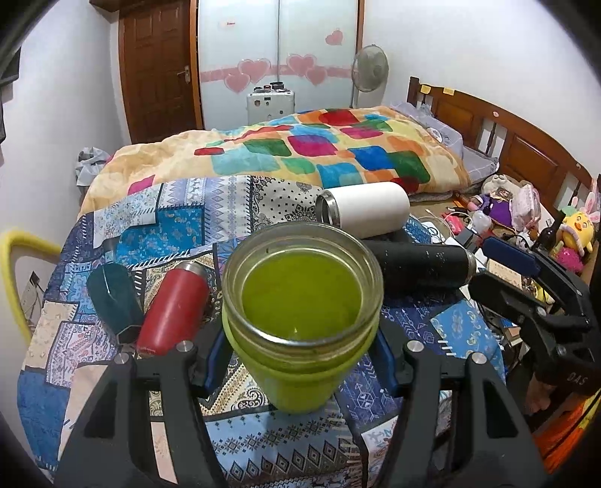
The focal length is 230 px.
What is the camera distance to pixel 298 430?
6.21 inches

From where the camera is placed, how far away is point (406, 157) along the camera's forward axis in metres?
0.79

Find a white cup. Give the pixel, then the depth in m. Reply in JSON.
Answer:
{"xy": [364, 207], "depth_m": 0.312}

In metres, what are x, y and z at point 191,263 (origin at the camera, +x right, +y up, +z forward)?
(-0.131, -0.026, 0.255)

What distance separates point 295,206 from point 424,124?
1028mm

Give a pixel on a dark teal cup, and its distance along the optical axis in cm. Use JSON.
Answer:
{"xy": [113, 299], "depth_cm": 19.8}

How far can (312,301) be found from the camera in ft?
0.32

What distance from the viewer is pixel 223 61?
56.13 inches

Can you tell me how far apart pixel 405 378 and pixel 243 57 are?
7.222 feet

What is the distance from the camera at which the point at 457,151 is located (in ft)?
2.98

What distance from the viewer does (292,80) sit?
1718 mm

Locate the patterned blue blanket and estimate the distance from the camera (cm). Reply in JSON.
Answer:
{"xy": [180, 225], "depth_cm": 47.0}

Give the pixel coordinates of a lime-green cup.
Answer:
(300, 322)

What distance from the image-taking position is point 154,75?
161.1cm

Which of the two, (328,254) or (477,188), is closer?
(328,254)

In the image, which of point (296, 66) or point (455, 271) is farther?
point (296, 66)

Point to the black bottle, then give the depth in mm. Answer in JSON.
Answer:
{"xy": [421, 265], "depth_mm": 248}

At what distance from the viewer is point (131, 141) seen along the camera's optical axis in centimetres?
196.8

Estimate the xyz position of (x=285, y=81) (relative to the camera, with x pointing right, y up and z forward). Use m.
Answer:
(-0.138, 1.443, 1.715)

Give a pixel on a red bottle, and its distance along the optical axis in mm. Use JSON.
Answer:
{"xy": [172, 308], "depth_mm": 201}

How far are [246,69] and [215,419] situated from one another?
219.6 centimetres

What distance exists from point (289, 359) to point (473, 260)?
30.5cm

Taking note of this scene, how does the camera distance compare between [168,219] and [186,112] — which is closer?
[168,219]
